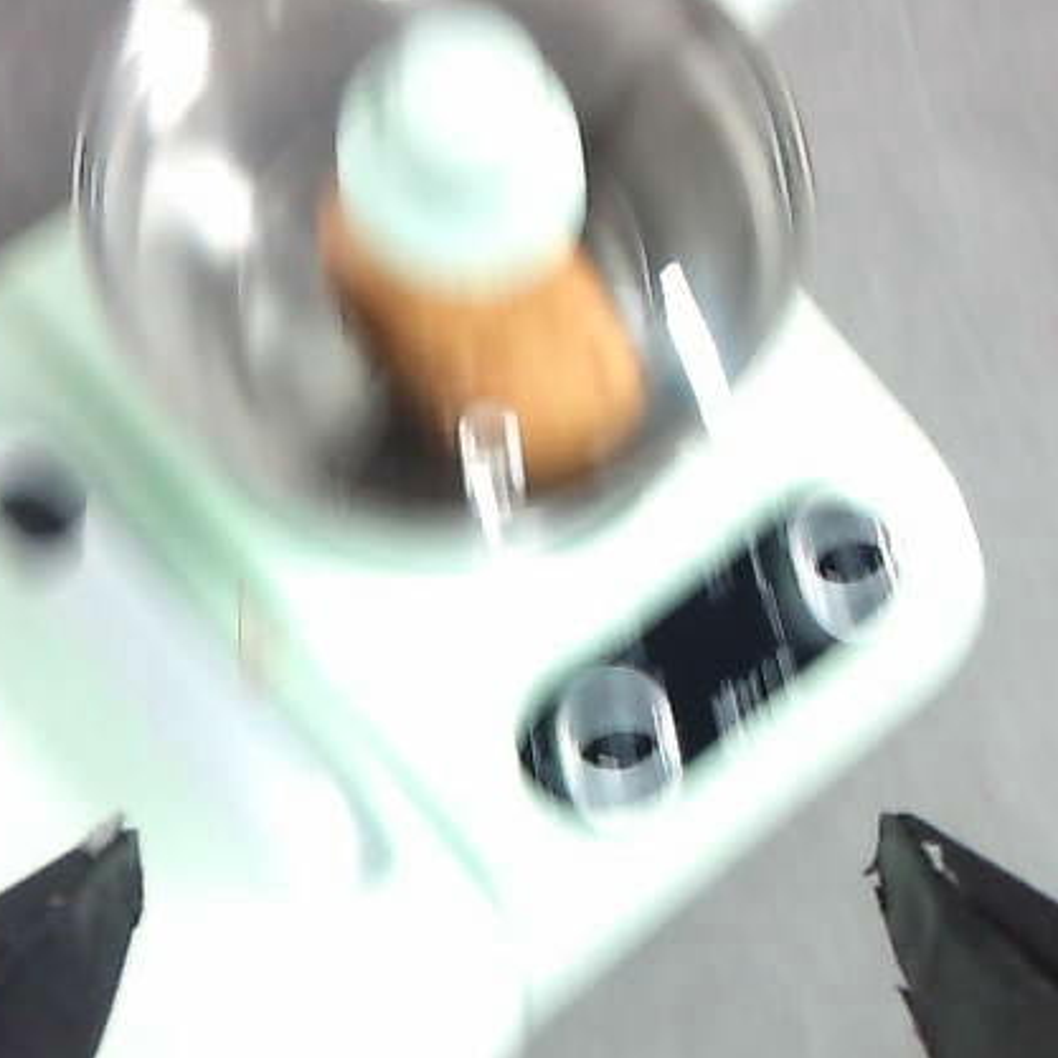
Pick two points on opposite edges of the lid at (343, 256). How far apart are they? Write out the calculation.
Physical size ≈ 15.0 cm
Endpoints: (92, 256), (797, 256)
Apparent size = 797 - 92 = 705 px
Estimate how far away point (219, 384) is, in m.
0.259
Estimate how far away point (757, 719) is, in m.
0.328
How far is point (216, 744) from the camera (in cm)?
25.0
